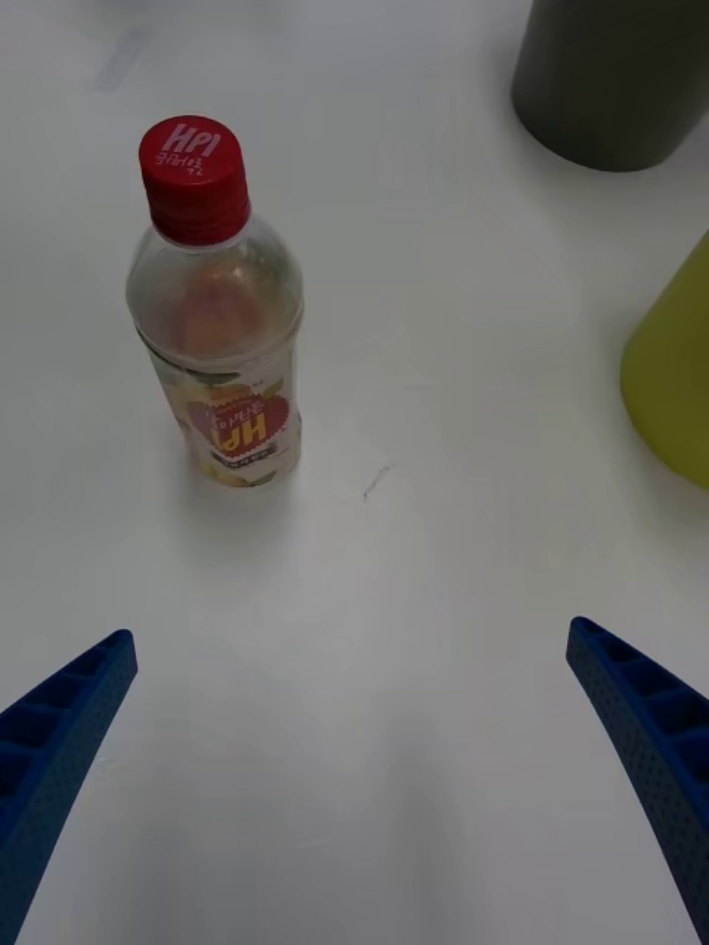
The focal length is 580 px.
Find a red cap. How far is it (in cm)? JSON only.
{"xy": [192, 179], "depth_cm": 16.1}
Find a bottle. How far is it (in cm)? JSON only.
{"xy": [220, 310], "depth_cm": 19.8}
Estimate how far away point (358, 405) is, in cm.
36.9
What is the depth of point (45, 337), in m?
0.36
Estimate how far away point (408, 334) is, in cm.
39.5
